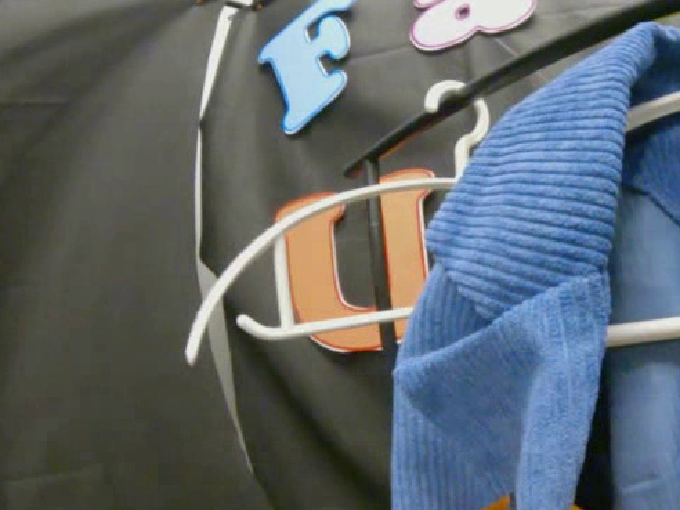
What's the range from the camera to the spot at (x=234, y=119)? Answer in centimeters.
85.4 centimeters.
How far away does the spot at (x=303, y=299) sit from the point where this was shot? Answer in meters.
Around 0.723 meters.
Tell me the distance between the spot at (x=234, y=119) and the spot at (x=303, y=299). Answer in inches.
The distance is about 17.3 inches.
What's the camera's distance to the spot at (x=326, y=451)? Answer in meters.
Looks like 0.703 meters.
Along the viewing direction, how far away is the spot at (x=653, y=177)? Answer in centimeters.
I'd say 10.1 centimeters.
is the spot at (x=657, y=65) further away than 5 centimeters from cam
Yes.
